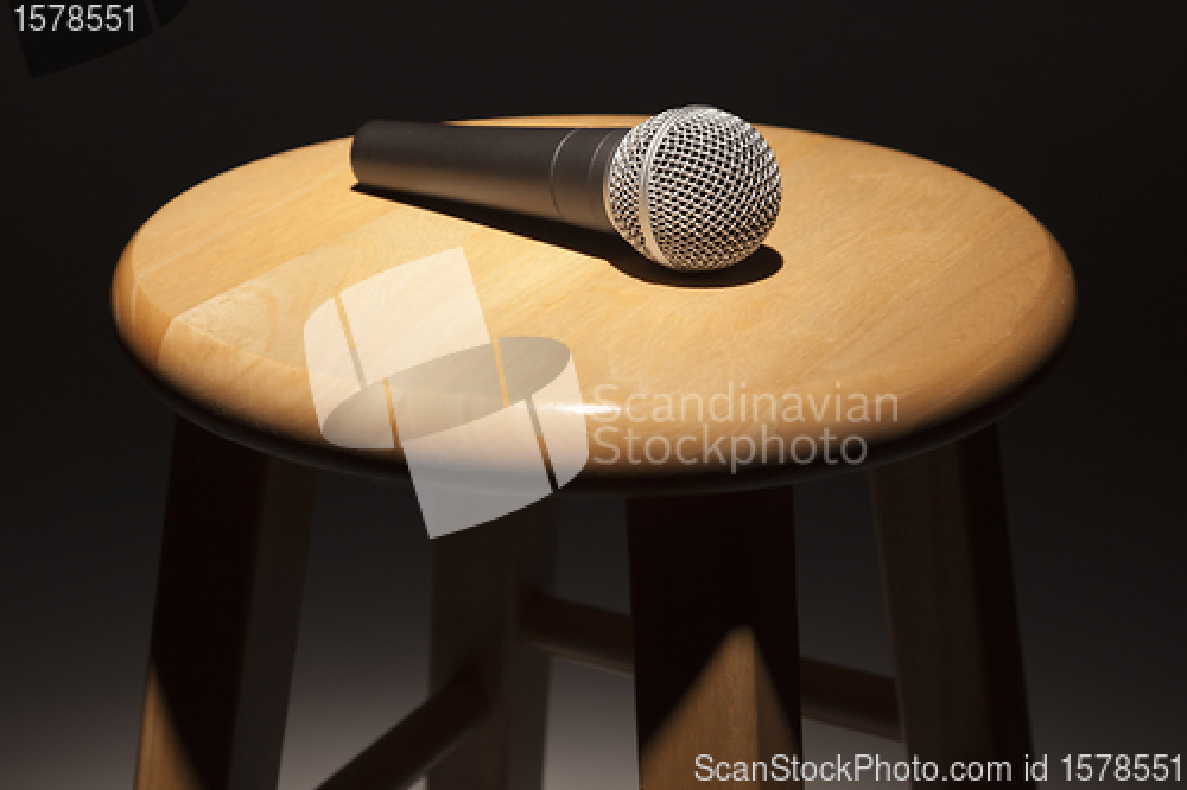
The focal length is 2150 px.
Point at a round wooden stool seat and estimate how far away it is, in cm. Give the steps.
Position in the image: (646, 338)
Opposite edges: (112, 295), (1067, 323)
Span in the image = √((1067 − 112)² + (323 − 295)²) = 955 px
Real span ≈ 28.5 cm
Depth = focal length × real span ÷ span in the image = 2150 × 28.5 ÷ 955 = 64.2 cm
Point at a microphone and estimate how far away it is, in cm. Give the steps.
Position in the image: (599, 176)
Opposite edges: (352, 153), (779, 200)
Span in the image = √((779 − 352)² + (200 − 153)²) = 430 px
Real span ≈ 13.2 cm
Depth = focal length × real span ÷ span in the image = 2150 × 13.2 ÷ 430 = 66.0 cm
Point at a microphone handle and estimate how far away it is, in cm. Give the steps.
Position in the image: (492, 167)
Opposite edges: (352, 150), (604, 179)
Span in the image = √((604 − 352)² + (179 − 150)²) = 254 px
Real span ≈ 8.5 cm
Depth = focal length × real span ÷ span in the image = 2150 × 8.5 ÷ 254 = 71.9 cm
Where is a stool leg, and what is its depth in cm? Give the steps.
Position in the image: (221, 618)
Opposite edges: (207, 788), (240, 447)
Span in the image = √((240 − 207)² + (788 − 447)²) = 343 px
Real span ≈ 11.1 cm
Depth = focal length × real span ÷ span in the image = 2150 × 11.1 ÷ 343 = 69.6 cm
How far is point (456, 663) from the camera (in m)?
0.908
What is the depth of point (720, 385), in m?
0.585
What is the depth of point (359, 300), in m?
0.651
